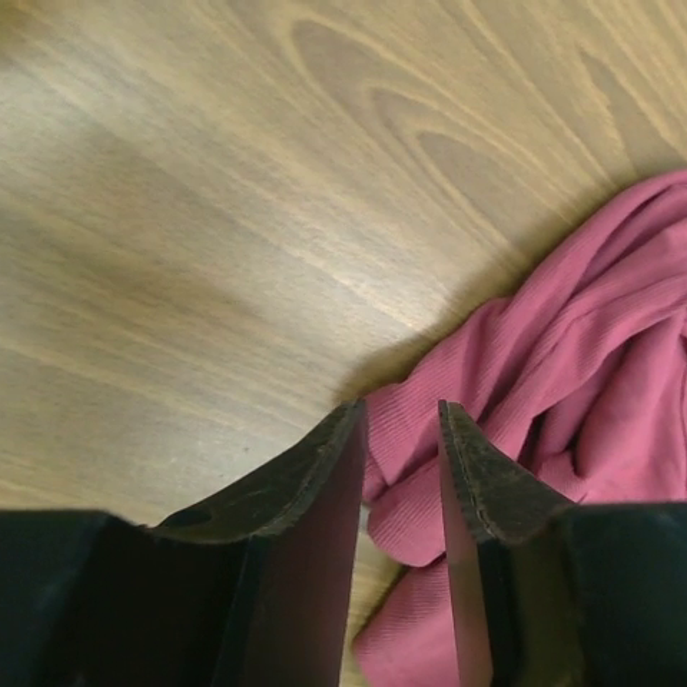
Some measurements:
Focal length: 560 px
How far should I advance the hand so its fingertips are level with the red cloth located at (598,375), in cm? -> 8.6
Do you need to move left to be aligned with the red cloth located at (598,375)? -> No
